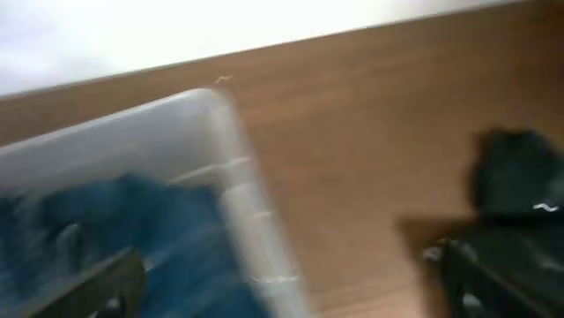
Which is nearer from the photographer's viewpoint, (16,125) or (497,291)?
(497,291)

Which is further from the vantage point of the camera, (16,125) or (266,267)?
(16,125)

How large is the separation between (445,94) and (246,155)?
1.103 feet

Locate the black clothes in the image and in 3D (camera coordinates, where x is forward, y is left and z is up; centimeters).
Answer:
[520, 177], at (36.6, -31.1, -2.5)

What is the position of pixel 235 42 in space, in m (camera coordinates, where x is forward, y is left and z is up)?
(0.473, 0.072, 0.190)

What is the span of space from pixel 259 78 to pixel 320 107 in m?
0.111

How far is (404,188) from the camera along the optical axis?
384 millimetres

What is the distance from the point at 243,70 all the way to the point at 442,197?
354mm

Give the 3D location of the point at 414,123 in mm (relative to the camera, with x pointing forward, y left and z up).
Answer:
(433, -205, 53)

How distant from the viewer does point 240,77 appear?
1.532 ft

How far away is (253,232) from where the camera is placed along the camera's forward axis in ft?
1.154

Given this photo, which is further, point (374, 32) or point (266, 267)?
point (374, 32)

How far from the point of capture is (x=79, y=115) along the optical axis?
1.400 ft

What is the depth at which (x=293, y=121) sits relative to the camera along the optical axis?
0.430m

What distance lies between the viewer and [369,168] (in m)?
0.397

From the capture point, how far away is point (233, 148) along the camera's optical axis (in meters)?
0.398

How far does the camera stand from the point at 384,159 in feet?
1.326

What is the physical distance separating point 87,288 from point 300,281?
0.289 m
